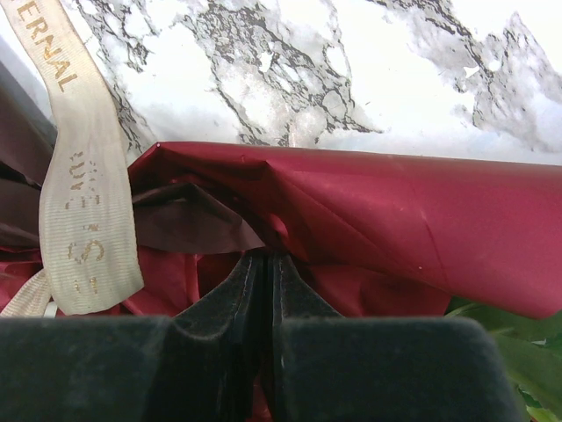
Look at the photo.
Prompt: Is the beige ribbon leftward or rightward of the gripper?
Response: My answer: left.

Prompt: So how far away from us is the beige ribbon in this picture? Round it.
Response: Looks like 0.10 m.

